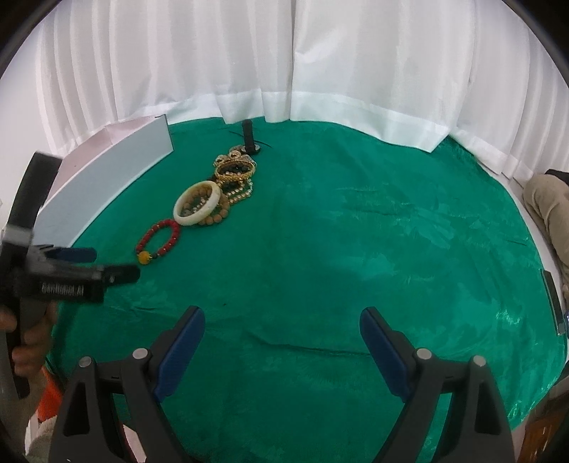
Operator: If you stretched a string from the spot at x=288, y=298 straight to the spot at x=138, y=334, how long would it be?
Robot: about 16.1 cm
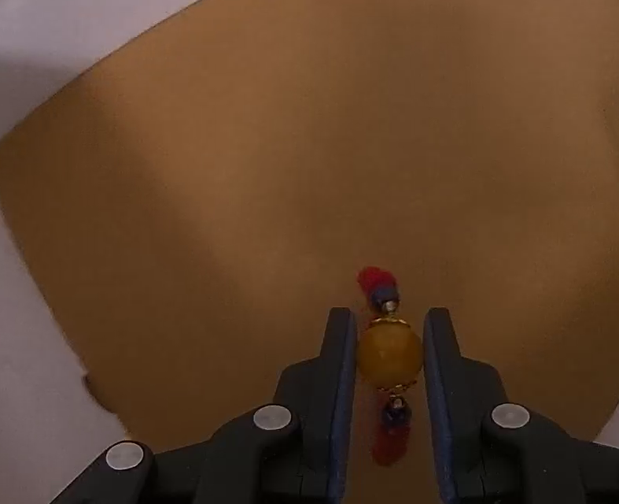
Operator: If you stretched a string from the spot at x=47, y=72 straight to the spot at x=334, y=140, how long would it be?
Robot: about 12.7 cm
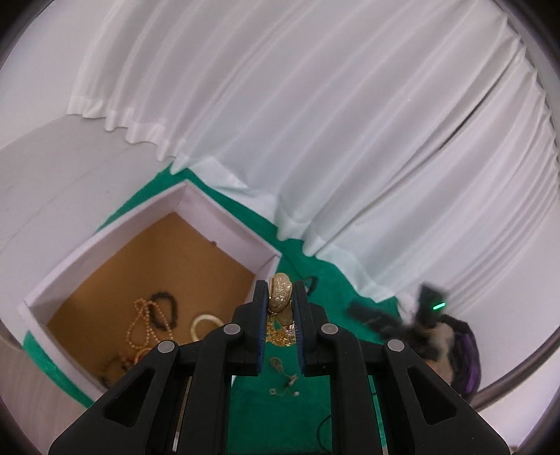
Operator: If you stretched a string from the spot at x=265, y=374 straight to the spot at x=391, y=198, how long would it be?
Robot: about 65.5 cm
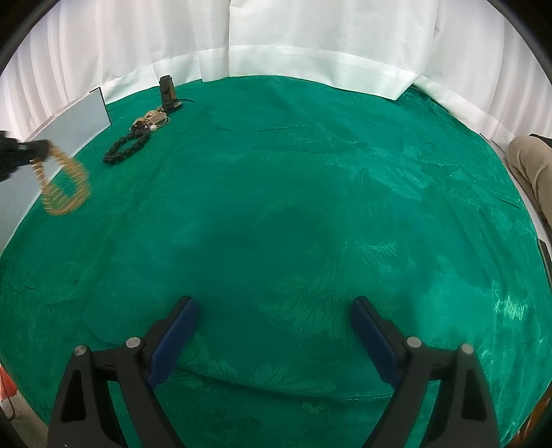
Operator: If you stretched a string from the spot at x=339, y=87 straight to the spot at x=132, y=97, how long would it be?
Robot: about 53.7 cm
